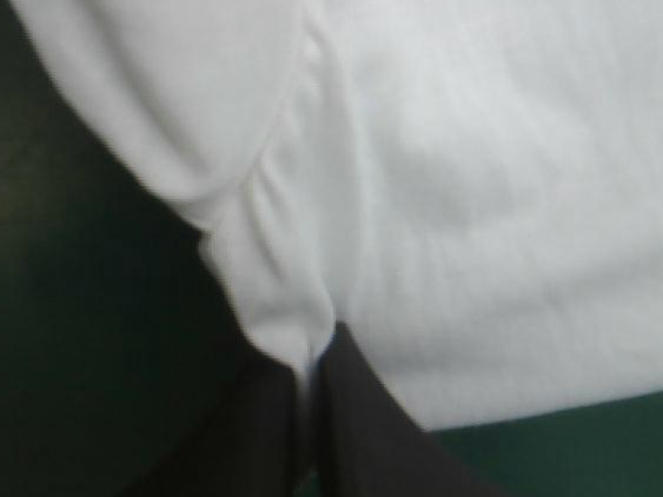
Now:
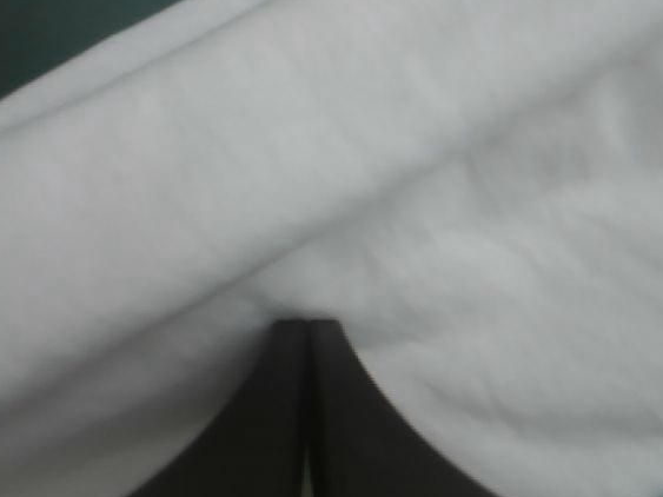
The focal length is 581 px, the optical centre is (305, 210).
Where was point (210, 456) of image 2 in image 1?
on the gripper
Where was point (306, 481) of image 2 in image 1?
on the gripper
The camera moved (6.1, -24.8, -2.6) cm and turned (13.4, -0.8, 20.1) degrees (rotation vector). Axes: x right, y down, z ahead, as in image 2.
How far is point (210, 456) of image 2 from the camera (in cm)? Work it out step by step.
Same point in image 1: it moves with the camera, so can't triangulate
Estimated depth ≈ 7.1 cm
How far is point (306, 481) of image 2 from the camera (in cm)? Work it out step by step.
Same point in image 1: it moves with the camera, so can't triangulate
Estimated depth ≈ 11.1 cm
